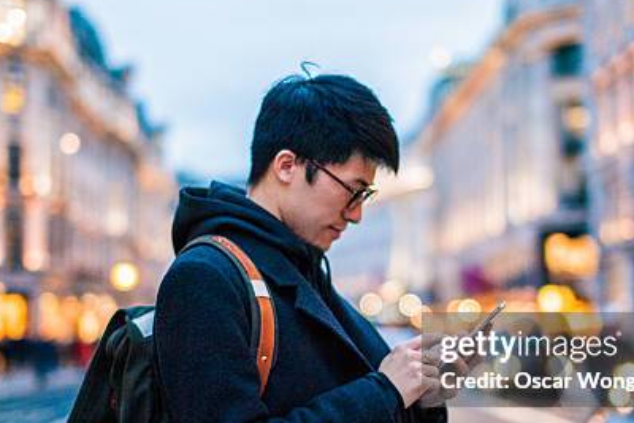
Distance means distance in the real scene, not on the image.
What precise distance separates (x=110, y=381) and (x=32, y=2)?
7115mm

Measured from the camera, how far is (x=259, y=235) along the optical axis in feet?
8.64

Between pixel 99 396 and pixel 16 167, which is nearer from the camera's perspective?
pixel 99 396

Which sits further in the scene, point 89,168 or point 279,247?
point 89,168

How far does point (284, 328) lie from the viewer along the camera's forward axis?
2.52 metres

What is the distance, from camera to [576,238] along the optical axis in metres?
61.5

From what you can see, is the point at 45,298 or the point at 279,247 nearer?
the point at 279,247

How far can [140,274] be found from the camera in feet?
38.2

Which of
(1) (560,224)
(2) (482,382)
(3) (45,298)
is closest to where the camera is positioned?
(2) (482,382)

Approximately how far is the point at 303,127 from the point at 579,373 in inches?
54.4

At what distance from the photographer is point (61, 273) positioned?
113ft

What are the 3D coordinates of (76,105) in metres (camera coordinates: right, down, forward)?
(-7.57, -3.35, 42.57)

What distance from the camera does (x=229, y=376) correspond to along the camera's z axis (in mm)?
2356

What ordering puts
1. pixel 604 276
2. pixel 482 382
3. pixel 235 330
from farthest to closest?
pixel 604 276, pixel 482 382, pixel 235 330

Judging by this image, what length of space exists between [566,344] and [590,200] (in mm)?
47593

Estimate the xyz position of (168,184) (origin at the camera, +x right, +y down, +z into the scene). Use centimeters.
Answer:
(-674, -122, 6125)

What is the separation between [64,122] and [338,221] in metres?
51.6

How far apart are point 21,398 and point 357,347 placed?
21.2ft

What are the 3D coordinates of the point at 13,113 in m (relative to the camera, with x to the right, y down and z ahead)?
(-11.53, -3.73, 51.29)

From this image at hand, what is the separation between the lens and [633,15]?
4368 cm

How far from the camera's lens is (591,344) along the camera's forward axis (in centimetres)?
366

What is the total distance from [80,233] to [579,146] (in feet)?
126

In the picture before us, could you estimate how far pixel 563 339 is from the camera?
3682 mm
